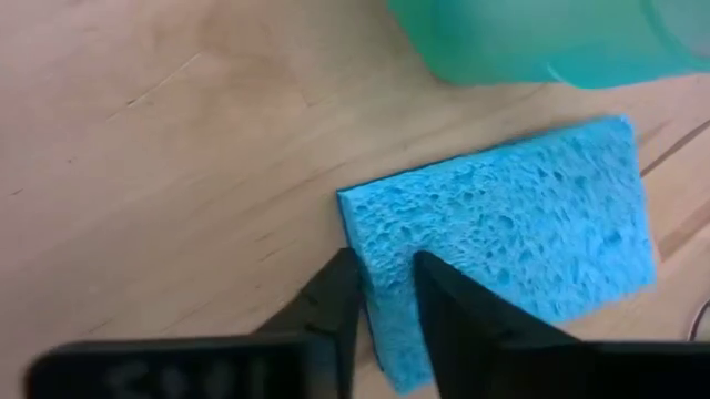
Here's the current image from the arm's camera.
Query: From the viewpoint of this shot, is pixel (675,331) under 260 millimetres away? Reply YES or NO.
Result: YES
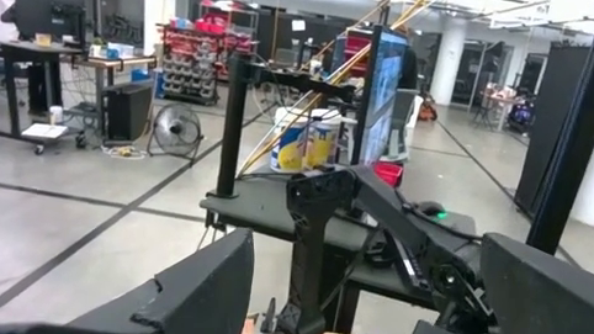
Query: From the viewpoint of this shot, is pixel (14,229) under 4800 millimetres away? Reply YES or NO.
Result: YES
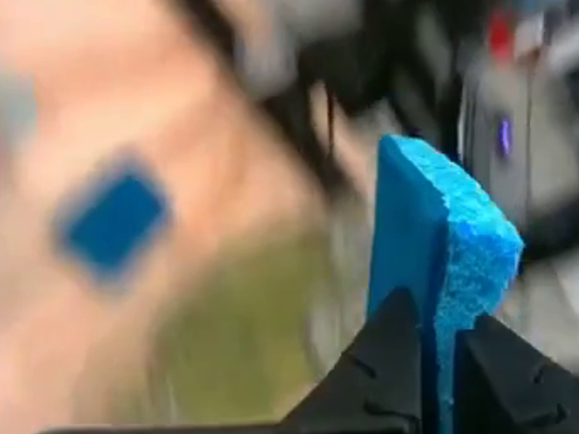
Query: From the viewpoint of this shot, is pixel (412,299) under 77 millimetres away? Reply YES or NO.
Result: NO
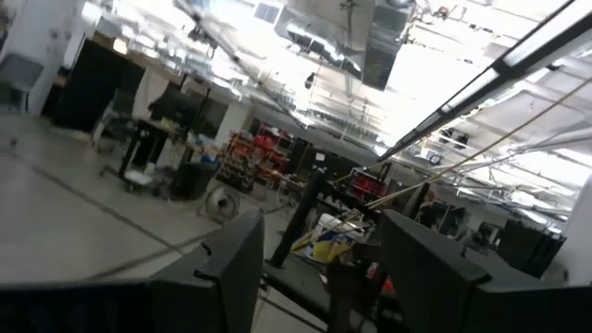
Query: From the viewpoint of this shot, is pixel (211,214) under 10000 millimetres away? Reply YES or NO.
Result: YES
